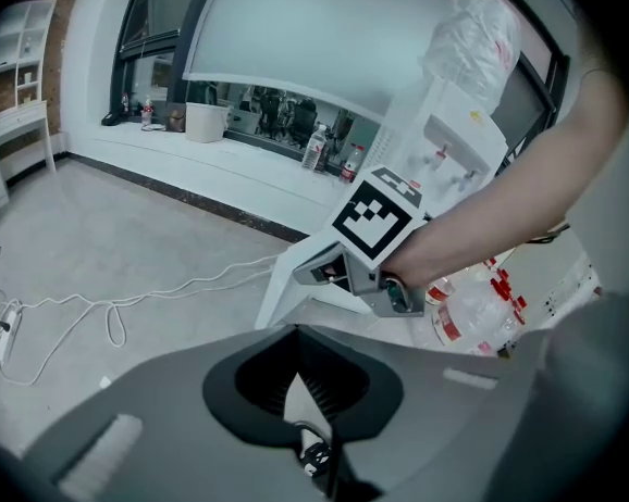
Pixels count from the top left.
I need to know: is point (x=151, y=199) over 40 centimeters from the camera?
yes

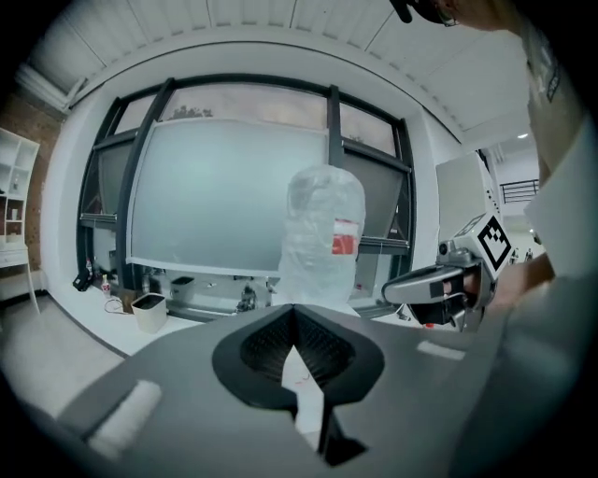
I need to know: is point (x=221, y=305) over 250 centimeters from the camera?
no

